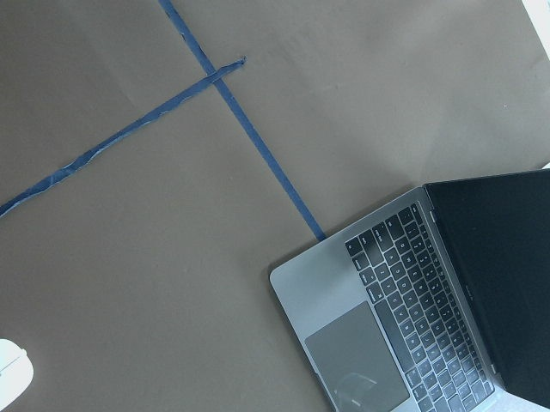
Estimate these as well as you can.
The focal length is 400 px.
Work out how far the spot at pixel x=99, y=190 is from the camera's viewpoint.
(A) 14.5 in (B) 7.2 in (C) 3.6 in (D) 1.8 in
(A) 14.5 in
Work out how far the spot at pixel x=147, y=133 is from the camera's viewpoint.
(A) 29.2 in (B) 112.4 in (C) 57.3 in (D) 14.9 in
(D) 14.9 in
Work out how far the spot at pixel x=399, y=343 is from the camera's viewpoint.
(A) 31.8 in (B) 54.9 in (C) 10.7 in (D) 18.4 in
(D) 18.4 in
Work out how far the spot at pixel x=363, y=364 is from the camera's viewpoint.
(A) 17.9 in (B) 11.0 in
(A) 17.9 in
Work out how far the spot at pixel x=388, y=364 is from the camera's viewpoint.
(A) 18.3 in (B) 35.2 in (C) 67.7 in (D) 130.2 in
(A) 18.3 in
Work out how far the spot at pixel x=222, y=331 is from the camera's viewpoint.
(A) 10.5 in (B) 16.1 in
(B) 16.1 in
